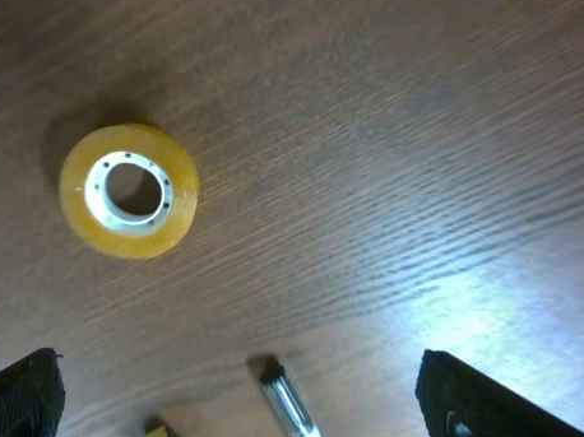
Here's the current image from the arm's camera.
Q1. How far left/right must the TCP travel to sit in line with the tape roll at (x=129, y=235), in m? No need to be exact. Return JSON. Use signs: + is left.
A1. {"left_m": 0.05}

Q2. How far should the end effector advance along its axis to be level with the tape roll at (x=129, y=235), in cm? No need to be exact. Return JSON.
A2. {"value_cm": 8}

